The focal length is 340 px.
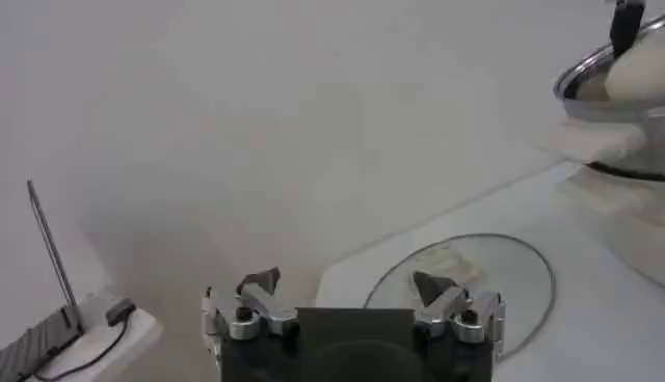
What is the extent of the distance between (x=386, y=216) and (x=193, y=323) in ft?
2.08

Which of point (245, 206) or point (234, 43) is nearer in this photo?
point (234, 43)

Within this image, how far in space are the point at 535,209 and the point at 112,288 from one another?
105.0 cm

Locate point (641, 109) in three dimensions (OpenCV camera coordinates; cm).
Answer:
(23.6, -6.2, 25.8)

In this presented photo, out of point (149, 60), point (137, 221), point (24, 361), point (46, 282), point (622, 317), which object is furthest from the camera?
point (46, 282)

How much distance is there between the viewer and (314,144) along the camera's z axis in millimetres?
715

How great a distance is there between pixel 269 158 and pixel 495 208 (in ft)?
1.52

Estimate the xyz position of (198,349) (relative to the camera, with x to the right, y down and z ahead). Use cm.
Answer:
(-38.4, 46.2, 99.8)

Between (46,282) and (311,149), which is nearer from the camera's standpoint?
(311,149)

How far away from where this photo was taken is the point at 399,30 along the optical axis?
61.2 centimetres

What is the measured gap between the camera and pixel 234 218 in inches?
31.85

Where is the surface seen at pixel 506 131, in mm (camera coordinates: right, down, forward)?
(337, -115, 651)

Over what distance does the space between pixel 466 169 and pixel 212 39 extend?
1.845 ft

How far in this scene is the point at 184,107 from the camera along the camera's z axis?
72.3cm

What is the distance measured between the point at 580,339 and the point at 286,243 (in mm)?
590

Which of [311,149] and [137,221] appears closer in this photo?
[311,149]

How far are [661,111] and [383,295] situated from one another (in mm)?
443

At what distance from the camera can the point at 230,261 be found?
0.86m

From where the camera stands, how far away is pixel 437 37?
608 mm

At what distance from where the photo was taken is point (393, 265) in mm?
664

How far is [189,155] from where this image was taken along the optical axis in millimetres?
762

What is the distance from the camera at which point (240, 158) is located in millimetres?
749

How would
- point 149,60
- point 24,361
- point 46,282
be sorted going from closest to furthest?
point 24,361, point 149,60, point 46,282
